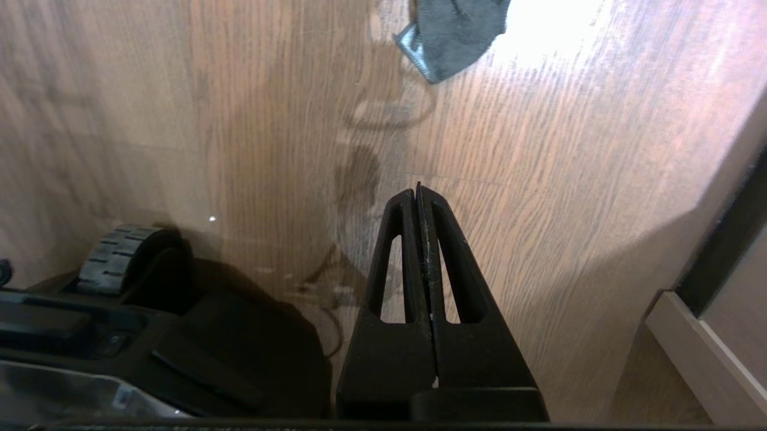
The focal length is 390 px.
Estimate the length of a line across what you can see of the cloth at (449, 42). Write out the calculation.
Physical span ≈ 9.6 cm
Endpoints: (395, 42), (492, 42)
Apparent span = 492 − 395 = 97 px
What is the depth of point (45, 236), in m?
0.558
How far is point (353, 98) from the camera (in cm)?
42.9
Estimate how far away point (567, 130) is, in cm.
42.7
